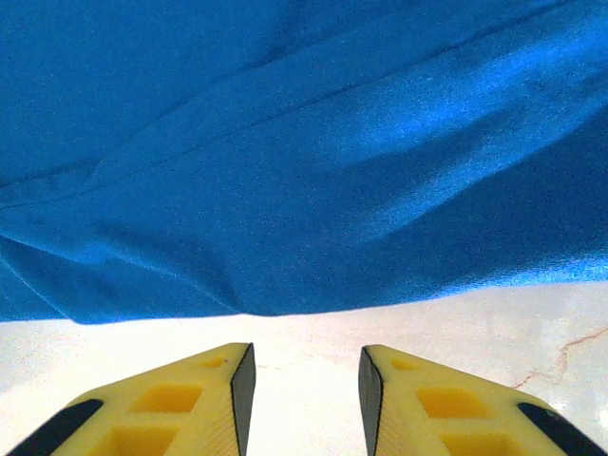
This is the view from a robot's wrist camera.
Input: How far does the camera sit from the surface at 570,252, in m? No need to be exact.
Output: I'd say 0.11 m.
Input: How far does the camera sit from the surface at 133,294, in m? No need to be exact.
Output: I'd say 0.21 m.
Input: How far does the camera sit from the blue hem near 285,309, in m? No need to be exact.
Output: I'd say 0.16 m.
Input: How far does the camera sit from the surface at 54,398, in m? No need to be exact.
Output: I'd say 0.29 m.
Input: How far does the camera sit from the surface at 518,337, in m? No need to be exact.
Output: I'd say 0.13 m.
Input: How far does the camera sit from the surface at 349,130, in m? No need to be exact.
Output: I'd say 0.13 m.
